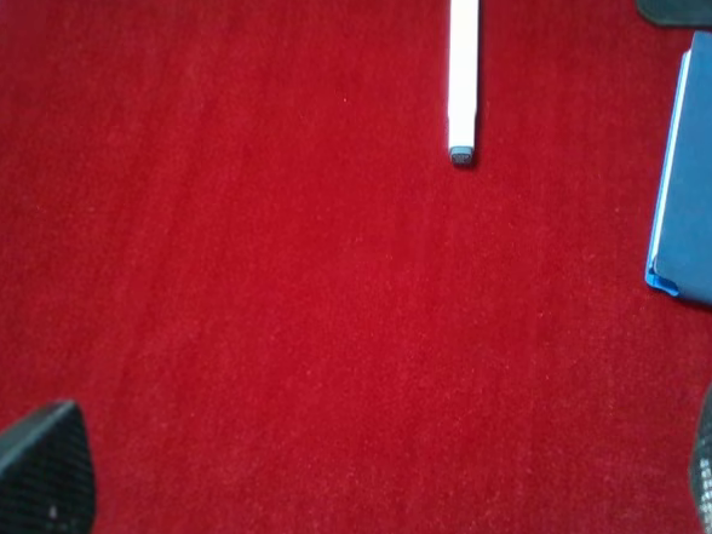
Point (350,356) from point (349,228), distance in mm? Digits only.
70
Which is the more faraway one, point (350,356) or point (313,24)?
point (313,24)
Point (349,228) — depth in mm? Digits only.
396
